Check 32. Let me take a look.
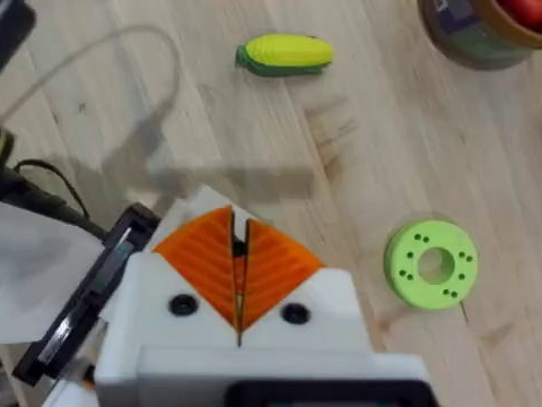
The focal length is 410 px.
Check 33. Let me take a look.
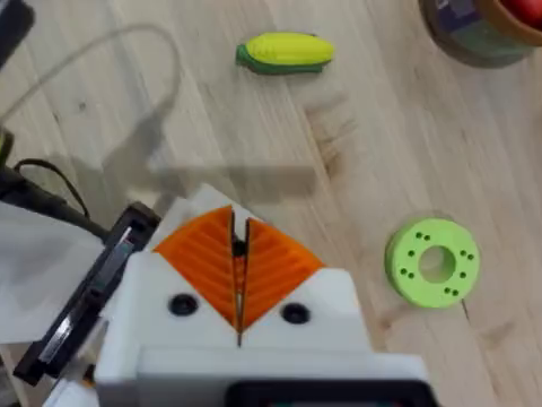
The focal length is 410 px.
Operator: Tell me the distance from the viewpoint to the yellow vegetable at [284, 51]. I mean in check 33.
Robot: I'd estimate 370mm.
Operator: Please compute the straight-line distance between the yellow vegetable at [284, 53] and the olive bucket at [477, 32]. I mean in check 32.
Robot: About 163mm, straight-line.
